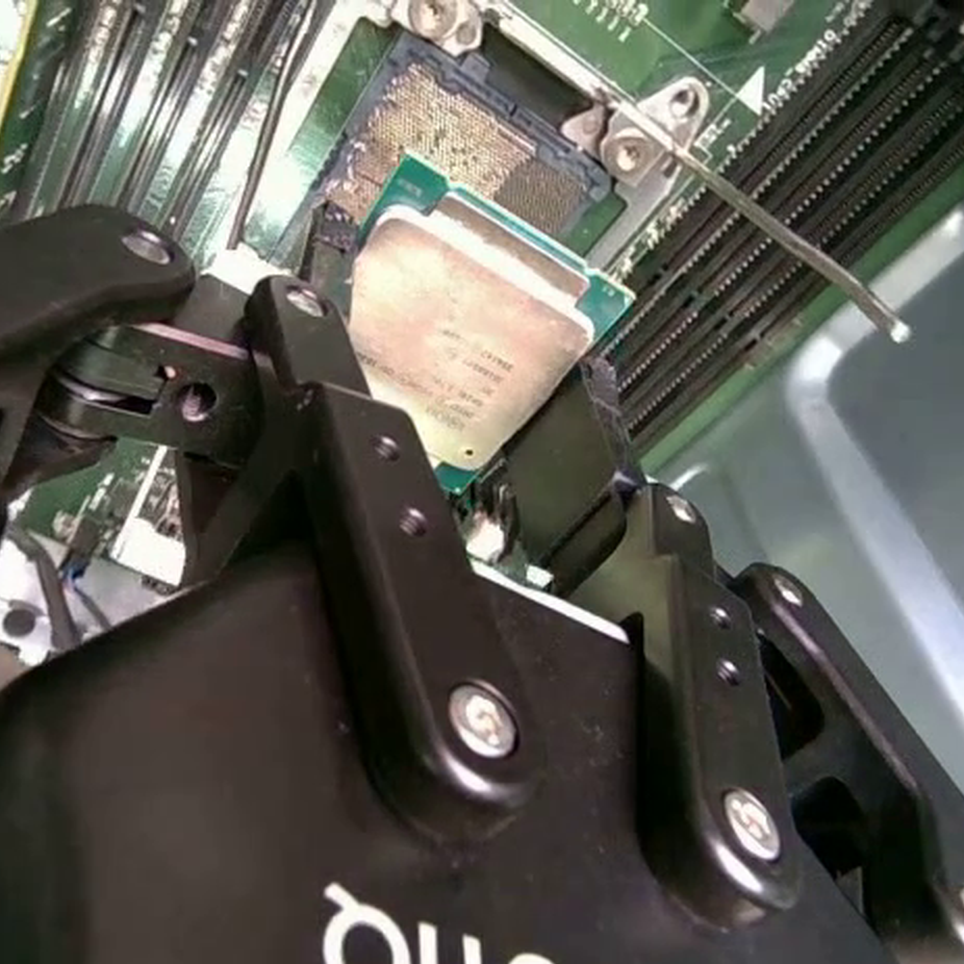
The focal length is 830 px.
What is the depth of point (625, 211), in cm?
17.3
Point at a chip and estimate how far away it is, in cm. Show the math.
Pixel: (467, 344)
Opposite edges: (356, 258), (554, 389)
Span in pixels = sqrt((554 - 356)^2 + (389 - 258)^2) = 237 px
Real span ≈ 4.4 cm
Depth = focal length * real span / span in pixels = 830 * 4.4 / 237 = 15.4 cm
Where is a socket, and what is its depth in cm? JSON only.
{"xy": [452, 136], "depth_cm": 16.2}
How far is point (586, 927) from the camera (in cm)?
6.6
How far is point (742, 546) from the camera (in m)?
0.189
